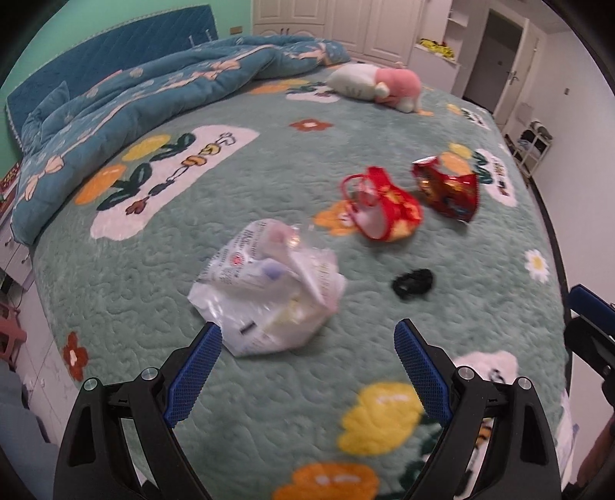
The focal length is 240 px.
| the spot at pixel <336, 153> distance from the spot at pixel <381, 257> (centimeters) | 22 |
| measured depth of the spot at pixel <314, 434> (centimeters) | 16 |
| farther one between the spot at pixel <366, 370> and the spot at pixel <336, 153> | spot at pixel <336, 153> |
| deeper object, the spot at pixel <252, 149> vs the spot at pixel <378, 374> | spot at pixel <252, 149> |
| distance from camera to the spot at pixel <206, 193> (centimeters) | 30 |
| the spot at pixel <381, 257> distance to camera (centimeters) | 26 |
